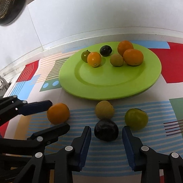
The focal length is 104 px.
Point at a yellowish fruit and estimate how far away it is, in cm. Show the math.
Location: (104, 109)
Edge pixels: (94, 110), (114, 109)
Span in the image = sqrt((114 - 94)^2 + (110 - 109)^2) = 20 px
Actual span: about 2.5 cm
Distance from the camera = focal length * actual span / span in the image = 104 * 2.5 / 20 = 13.0 cm
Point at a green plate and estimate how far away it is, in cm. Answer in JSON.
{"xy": [105, 86], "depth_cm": 17.2}
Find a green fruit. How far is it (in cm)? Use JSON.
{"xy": [136, 119], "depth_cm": 11.2}
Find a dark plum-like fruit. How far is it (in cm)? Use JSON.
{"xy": [106, 129], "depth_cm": 11.0}
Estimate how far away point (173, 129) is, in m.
0.117
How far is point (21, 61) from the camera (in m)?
0.301
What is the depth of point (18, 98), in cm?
21.2
